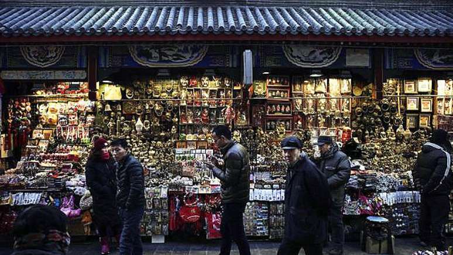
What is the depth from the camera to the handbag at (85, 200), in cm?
708.2
